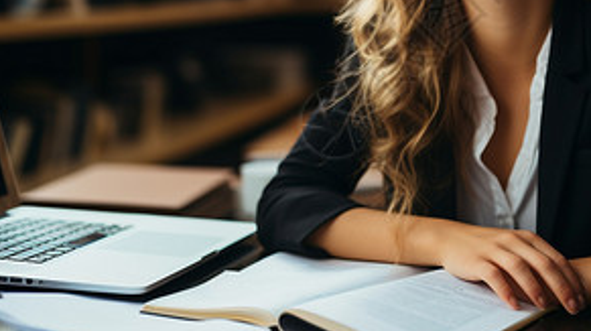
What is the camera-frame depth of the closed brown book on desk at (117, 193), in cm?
132.5
